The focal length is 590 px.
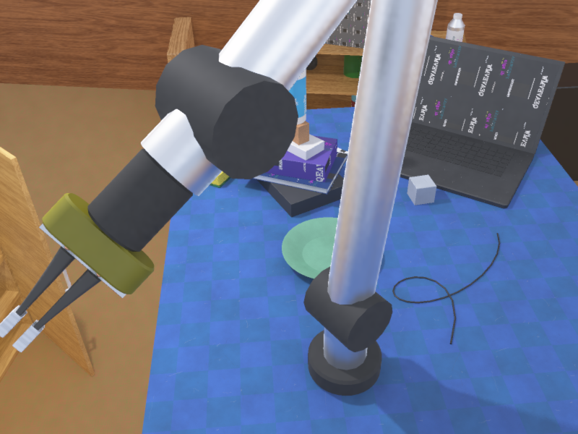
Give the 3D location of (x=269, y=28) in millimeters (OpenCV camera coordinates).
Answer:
(-16, -154, 482)

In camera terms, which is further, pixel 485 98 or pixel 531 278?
pixel 485 98

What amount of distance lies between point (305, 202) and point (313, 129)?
1.146ft

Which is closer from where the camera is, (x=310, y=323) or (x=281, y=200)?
(x=310, y=323)

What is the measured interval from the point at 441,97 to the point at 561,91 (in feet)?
4.66

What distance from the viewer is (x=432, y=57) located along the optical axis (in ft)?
4.75

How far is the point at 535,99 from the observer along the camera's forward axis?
53.26 inches

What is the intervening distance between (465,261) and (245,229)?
1.429 ft

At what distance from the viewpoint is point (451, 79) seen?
1.44 meters

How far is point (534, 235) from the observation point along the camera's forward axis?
1.17 meters

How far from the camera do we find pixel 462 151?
1.39m

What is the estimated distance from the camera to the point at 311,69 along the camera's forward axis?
242.0cm

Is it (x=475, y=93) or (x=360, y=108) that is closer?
(x=360, y=108)

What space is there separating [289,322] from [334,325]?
0.20 m

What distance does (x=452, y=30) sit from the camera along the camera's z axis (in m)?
2.13

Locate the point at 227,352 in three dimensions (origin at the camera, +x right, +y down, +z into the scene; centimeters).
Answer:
(-9.9, 22.0, 95.4)

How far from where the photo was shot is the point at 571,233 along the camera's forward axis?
117.0cm
